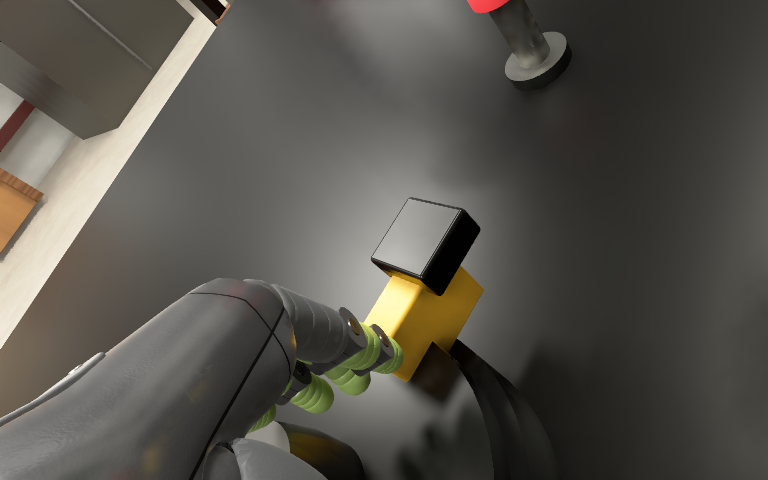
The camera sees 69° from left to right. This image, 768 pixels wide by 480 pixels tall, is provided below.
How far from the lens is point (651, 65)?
0.324 m

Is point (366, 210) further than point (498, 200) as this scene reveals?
Yes

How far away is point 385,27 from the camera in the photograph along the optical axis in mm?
565

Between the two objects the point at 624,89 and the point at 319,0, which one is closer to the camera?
the point at 624,89

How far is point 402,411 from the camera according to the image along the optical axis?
238mm

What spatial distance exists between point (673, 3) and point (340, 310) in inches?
11.81

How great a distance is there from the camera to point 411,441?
0.745ft

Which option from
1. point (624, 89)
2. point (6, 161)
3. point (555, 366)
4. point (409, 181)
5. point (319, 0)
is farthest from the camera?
point (6, 161)

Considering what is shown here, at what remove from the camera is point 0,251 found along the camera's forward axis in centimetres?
451.0

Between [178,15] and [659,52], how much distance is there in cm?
542.2

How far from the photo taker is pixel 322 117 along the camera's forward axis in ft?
1.776

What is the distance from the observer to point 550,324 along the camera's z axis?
0.273m

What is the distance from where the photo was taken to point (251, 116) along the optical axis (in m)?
0.653

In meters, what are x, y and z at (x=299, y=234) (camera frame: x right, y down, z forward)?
(-0.069, -0.004, 0.453)

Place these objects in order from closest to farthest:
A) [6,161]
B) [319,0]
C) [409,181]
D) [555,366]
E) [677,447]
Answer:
[677,447]
[555,366]
[409,181]
[319,0]
[6,161]

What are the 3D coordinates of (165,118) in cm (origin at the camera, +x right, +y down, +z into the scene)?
(-33.8, -18.8, 86.1)

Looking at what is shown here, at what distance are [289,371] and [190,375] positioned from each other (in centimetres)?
3.1

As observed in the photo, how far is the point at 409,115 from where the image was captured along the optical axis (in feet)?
1.477

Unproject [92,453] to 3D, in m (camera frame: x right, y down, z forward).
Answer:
(-0.039, 0.028, 0.074)

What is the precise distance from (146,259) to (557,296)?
1.581 feet

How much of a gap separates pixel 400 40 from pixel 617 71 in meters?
0.246

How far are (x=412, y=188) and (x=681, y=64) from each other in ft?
0.590

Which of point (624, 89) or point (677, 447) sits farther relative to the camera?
point (624, 89)
